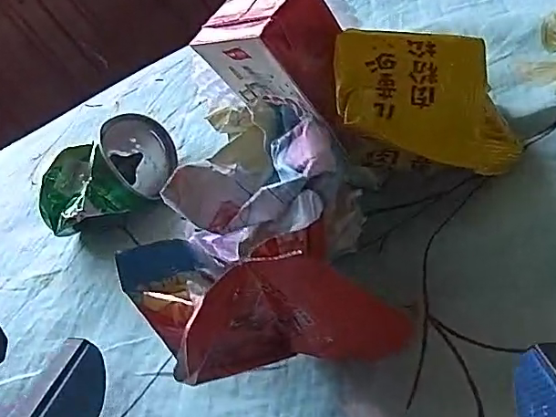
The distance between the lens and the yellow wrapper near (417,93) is 0.178 m.
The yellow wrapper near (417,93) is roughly 0.053 m across.
